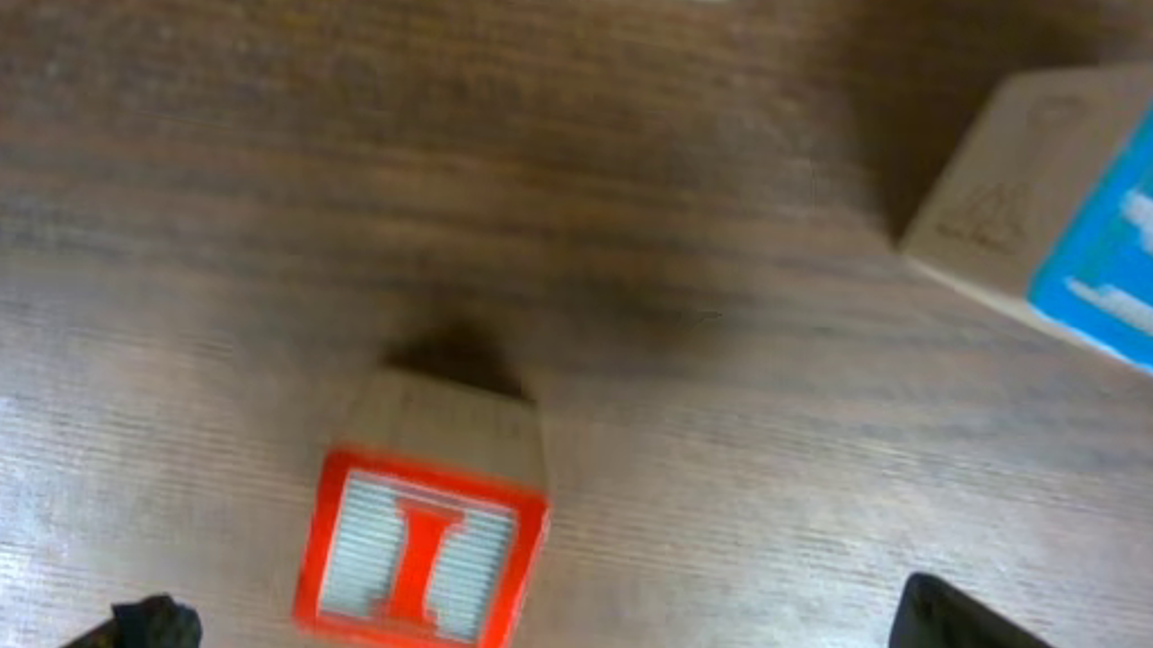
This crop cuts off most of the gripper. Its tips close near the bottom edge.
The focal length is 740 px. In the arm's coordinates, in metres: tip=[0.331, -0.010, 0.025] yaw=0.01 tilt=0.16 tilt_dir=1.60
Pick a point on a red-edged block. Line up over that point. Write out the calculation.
Red-edged block: at (427, 531)
Going straight down, the gripper lands at: (514, 609)
Offset right in the image ~ -0.012 m
Offset up in the image ~ 0.012 m
Image right, in the arm's axes = (cos(yaw), sin(yaw)) = (cos(0.01), sin(0.01)) = (1.000, 0.010)
Image up, in the arm's axes = (-sin(yaw), cos(yaw)) = (-0.010, 1.000)
Move = offset right * image right + offset up * image up = -0.012 * (1.000, 0.010) + 0.012 * (-0.010, 1.000) = (-0.012, 0.012) m
Target = tip + move = (0.331, -0.010) + (-0.012, 0.012) = (0.319, 0.002) m
Distance to move = sqrt((-0.012)**2 + 0.012**2) = 0.017 m
Lined up to begin with (within 0.02 m)? 0.017 < 0.02, so yes
